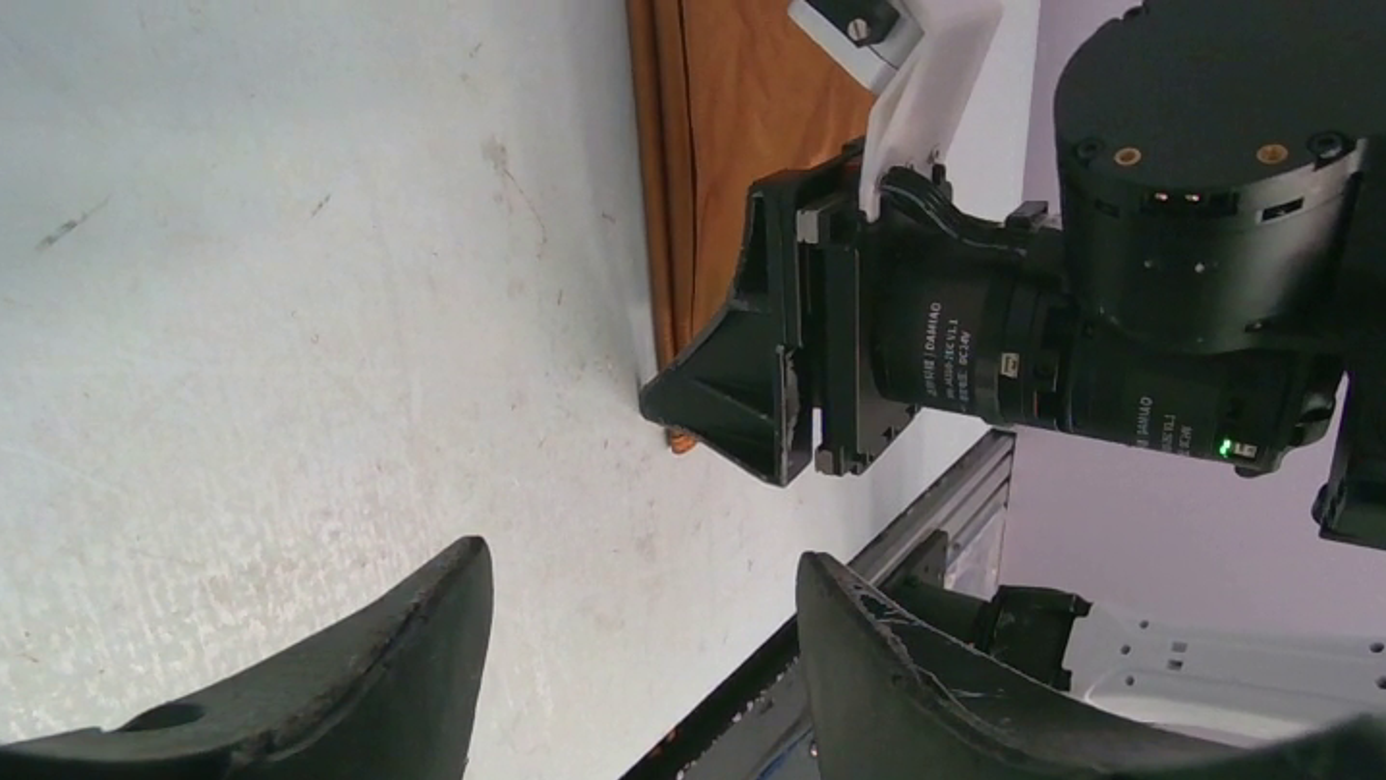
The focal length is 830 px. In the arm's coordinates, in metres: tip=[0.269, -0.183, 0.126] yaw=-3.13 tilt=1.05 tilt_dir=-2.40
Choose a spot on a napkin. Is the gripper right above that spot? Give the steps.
Napkin: at (757, 116)
Spot straight below the gripper: (288, 464)
Error right in the image ≈ 0.224 m
Error up in the image ≈ 0.109 m
Image right, in the arm's axes = (cos(yaw), sin(yaw)) = (cos(-3.13), sin(-3.13)) = (-1.000, -0.012)
Image up, in the arm's axes = (-sin(yaw), cos(yaw)) = (0.012, -1.000)
Move = error right × image right + error up × image up = 0.224 × (-1.000, -0.012) + 0.109 × (0.012, -1.000) = (-0.223, -0.112) m
Target = tip + move = (0.269, -0.183) + (-0.223, -0.112) = (0.046, -0.295) m
Length of the move = √((-0.223)² + (-0.112)²) = 0.250 m
Lined up (within 0.02 m)? 0.250 ≥ 0.02, so no
